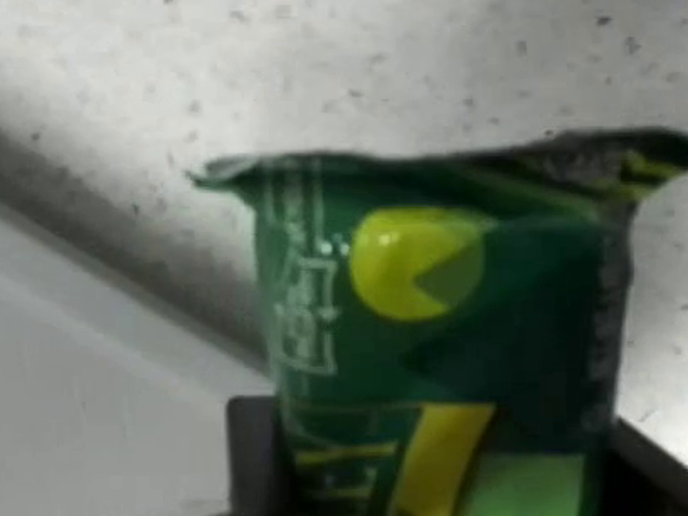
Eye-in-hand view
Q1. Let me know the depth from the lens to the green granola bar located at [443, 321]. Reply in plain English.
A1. The green granola bar located at [443, 321] appears at a camera distance of 0.132 m.

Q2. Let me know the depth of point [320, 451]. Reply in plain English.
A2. Point [320, 451] appears at a camera distance of 0.137 m.

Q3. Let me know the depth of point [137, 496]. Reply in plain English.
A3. Point [137, 496] appears at a camera distance of 0.248 m.

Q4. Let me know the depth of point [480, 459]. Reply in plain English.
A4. Point [480, 459] appears at a camera distance of 0.139 m.

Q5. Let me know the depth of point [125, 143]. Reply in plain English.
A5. Point [125, 143] appears at a camera distance of 0.213 m.

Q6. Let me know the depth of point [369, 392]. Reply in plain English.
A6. Point [369, 392] appears at a camera distance of 0.135 m.

